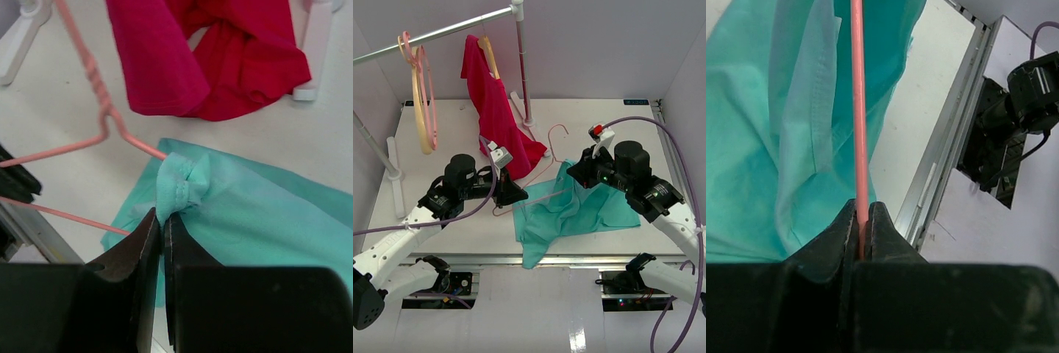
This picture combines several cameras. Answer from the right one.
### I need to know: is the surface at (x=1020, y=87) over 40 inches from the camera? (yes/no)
No.

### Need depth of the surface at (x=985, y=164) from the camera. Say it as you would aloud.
Twenty inches.

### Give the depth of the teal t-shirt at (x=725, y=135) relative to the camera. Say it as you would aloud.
Thirteen inches.

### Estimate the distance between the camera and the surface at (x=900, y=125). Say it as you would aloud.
Eighteen inches.

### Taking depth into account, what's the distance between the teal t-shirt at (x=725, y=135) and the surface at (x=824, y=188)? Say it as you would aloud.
Five inches.

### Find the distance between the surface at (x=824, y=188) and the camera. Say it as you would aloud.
Fourteen inches.

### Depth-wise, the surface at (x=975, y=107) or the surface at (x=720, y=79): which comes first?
The surface at (x=720, y=79).

